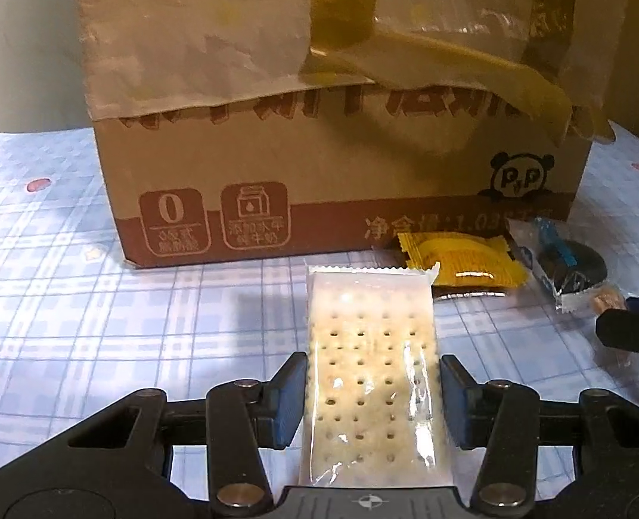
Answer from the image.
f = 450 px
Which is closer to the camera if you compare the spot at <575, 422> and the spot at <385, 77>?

The spot at <575, 422>

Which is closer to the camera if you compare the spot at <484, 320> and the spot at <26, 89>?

The spot at <484, 320>

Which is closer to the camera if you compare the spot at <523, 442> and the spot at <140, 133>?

The spot at <523, 442>

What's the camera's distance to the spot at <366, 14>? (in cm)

17.5 centimeters

